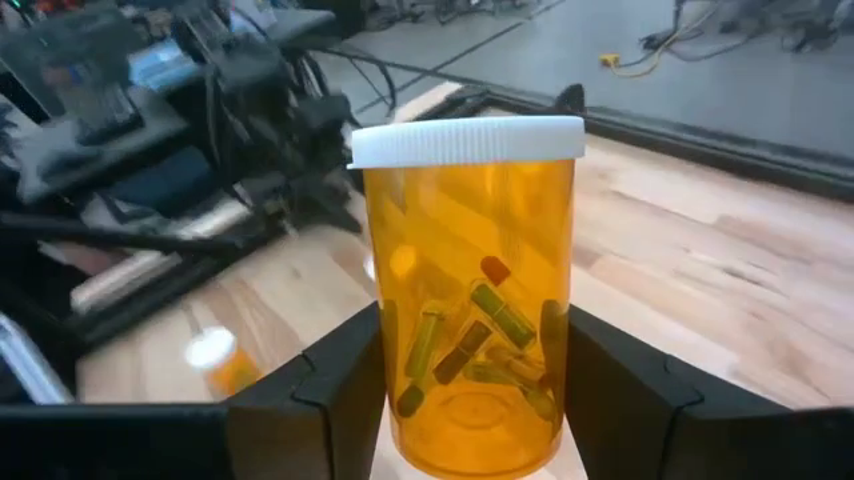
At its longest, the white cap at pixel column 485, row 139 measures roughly 43 mm.
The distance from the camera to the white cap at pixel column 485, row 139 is 72 mm.
